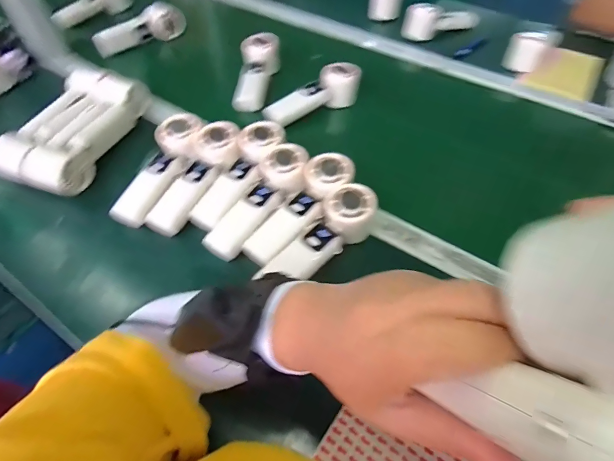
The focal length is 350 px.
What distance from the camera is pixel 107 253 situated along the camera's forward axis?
0.427 m

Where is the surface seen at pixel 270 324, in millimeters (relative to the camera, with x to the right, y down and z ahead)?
(-22, 57, 214)

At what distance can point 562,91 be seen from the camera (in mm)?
671

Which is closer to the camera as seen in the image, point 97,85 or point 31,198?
point 31,198

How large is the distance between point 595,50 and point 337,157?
0.788 meters

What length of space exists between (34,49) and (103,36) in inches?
5.44

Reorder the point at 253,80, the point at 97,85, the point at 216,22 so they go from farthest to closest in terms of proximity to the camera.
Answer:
the point at 216,22
the point at 253,80
the point at 97,85

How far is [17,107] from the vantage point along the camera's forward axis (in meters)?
0.630

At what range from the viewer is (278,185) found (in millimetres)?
452

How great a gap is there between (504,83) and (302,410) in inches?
28.34

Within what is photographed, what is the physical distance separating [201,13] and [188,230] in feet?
2.653

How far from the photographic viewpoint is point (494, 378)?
4.56 inches

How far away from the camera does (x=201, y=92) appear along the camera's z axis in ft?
3.631

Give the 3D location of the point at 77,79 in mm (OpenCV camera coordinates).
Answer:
(-364, -240, 560)

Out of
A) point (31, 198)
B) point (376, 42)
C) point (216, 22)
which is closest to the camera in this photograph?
point (31, 198)

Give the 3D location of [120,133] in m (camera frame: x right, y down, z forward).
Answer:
(-0.286, -0.149, 0.541)

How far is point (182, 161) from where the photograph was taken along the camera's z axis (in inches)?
18.80

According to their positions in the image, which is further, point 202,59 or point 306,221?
point 202,59

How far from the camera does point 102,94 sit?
1.795 ft

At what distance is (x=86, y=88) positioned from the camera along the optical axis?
1.791ft

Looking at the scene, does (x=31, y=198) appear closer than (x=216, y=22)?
Yes

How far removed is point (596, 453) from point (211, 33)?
3.867 ft

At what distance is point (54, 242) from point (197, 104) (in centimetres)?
78.9
